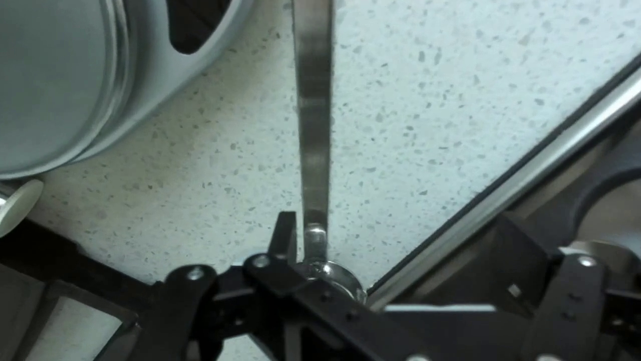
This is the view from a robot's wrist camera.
The estimated depth of point (273,134) from the camera is 0.19 metres.
Between point (5,211) and point (141,207), the greater distance from the camera belongs to point (141,207).
The distance of point (231,139) from point (349,182) is about 0.07 metres.
Measured from the camera, point (231,139) is 0.19 metres away.
Along the camera's viewing axis, point (349,182) is 0.20 metres out.
By my estimate, point (403,233) is 0.22 metres from the camera.
Point (273,134) and point (403,233) sit about 0.10 metres from each other.
